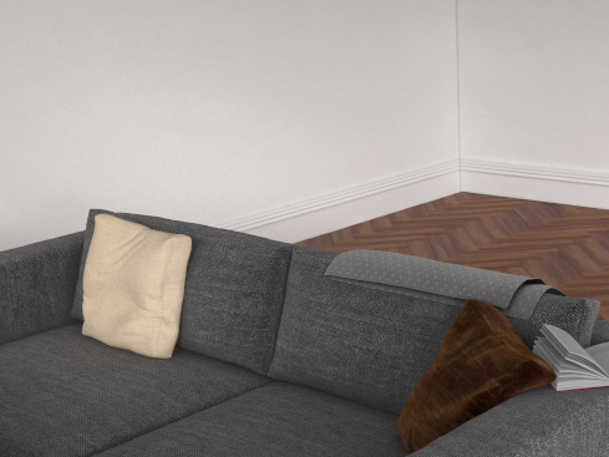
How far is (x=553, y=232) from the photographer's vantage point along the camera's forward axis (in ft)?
22.1

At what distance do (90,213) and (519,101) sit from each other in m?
4.04

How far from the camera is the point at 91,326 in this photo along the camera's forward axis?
4032 mm

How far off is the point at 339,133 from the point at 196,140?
3.91 ft

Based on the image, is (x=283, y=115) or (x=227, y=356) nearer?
(x=227, y=356)

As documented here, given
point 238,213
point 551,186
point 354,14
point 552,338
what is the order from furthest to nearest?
point 551,186 > point 354,14 > point 238,213 > point 552,338

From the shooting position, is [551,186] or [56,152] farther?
[551,186]

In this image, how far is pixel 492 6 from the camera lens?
758cm

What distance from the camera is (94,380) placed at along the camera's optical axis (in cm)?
364

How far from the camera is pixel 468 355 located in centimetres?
282

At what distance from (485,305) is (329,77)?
13.6 ft

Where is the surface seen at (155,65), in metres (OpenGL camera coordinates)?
(-0.79, 0.87, -5.95)

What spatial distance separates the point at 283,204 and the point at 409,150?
1.25m

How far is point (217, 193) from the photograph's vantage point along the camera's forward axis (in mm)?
6379

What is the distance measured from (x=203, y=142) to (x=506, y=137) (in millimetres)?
2466

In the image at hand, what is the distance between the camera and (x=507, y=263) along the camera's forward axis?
6123 millimetres

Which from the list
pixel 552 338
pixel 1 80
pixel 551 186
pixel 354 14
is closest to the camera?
pixel 552 338

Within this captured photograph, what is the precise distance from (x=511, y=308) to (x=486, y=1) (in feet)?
16.4

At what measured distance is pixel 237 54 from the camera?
6.36 metres

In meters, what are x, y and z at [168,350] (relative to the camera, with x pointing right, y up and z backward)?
(-0.47, -0.42, -3.83)

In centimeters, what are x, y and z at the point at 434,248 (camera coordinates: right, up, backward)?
(77, -12, -654)

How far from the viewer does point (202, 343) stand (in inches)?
150

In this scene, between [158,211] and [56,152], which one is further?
[158,211]
